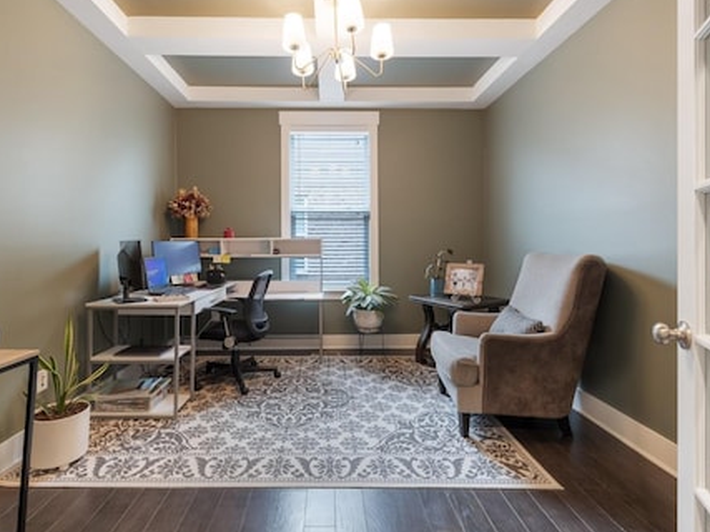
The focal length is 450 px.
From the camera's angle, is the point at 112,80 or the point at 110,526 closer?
the point at 110,526

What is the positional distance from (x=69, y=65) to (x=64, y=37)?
15cm

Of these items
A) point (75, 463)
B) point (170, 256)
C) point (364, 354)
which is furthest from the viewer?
point (364, 354)

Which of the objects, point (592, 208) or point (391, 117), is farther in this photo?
point (391, 117)

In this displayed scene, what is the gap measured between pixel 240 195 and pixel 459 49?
8.09 feet

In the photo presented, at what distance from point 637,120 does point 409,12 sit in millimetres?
1483

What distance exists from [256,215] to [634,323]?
10.8 feet

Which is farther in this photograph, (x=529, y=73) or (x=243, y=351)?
(x=243, y=351)

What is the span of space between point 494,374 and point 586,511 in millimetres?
728

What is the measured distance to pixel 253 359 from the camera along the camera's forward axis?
12.6ft

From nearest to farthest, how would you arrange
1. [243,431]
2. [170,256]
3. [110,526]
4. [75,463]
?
[110,526]
[75,463]
[243,431]
[170,256]

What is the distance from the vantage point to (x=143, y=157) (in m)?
3.60

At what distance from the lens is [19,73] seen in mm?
2095

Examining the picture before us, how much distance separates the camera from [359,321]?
4.36 m

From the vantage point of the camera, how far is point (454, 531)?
72.4 inches

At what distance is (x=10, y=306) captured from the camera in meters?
2.10

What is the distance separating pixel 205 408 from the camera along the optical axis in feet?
9.72

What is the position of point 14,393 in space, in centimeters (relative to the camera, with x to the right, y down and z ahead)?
(-170, 63, 220)

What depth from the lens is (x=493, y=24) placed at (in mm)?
2970

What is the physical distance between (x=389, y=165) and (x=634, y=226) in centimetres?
250

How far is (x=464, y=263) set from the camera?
13.8 ft

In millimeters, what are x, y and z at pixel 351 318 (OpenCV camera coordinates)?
(-47, 510, 4581)

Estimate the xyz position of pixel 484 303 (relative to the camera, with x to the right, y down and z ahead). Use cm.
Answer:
(102, 28, 369)
